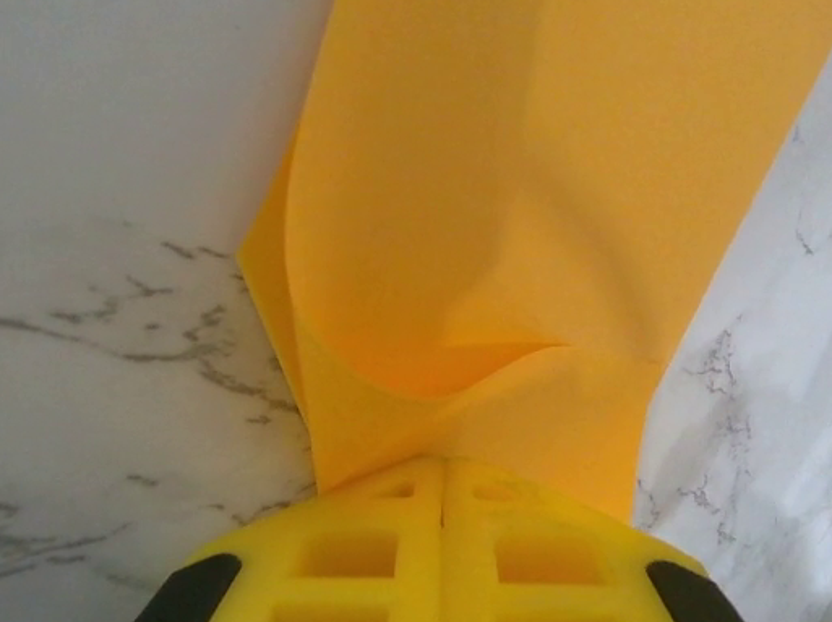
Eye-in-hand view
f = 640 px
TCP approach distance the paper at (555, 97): 0.01 m
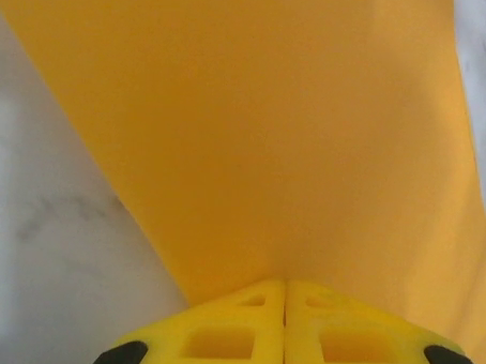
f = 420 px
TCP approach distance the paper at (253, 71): 0.01 m
